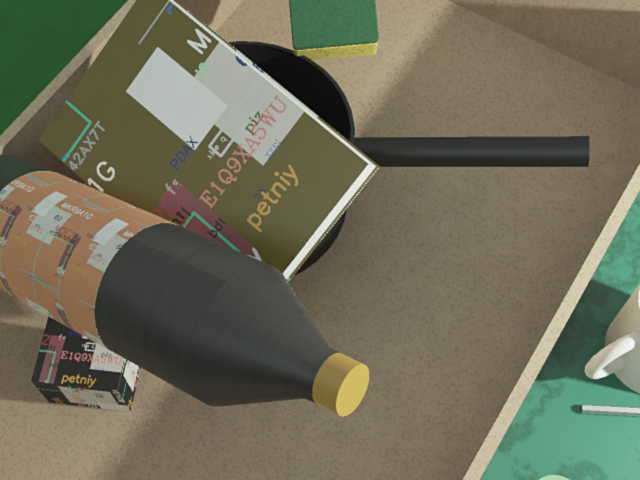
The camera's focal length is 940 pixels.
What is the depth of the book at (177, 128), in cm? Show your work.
Actual span ~ 19.5 cm
Opposite edges: (93, 62), (320, 241)
Span in the image = sqrt((320 - 93)**2 + (241 - 62)**2) = 289 px
Distance = focal length * actual span / span in the image = 940 * 19.5 / 289 = 63.4 cm
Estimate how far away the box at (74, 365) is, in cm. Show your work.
Actual span ~ 7.3 cm
Opposite edges: (38, 356), (136, 382)
Span in the image = sqrt((136 - 38)**2 + (382 - 356)**2) = 101 px
Distance = focal length * actual span / span in the image = 940 * 7.3 / 101 = 67.9 cm
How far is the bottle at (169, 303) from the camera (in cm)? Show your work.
Actual span ~ 8.5 cm
Opposite edges: (142, 368), (199, 235)
Span in the image = sqrt((199 - 142)**2 + (368 - 235)**2) = 145 px
Distance = focal length * actual span / span in the image = 940 * 8.5 / 145 = 55.1 cm
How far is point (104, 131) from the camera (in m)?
0.63
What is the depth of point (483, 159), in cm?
66.8
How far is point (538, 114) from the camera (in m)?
0.81
